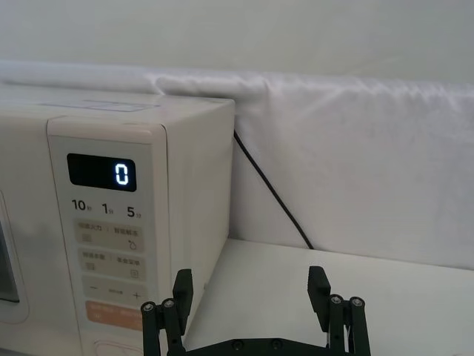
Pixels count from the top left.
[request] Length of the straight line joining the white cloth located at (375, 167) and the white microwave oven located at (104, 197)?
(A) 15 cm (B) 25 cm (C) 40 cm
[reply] (C) 40 cm
